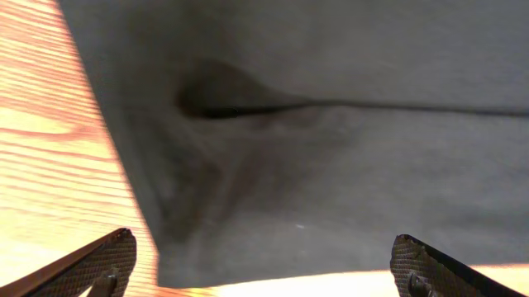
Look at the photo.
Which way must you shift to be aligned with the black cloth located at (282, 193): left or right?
Right, as far as I can tell.
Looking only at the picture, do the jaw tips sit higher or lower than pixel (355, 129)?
The jaw tips are lower in the picture.
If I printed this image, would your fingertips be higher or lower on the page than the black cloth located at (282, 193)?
In the image, the fingertips appear lower than the black cloth located at (282, 193).
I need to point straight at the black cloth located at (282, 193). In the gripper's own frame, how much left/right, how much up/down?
The gripper should go 0.013 metres right and 0.041 metres down.
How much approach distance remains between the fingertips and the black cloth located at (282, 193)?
I'd say 0.088 metres.
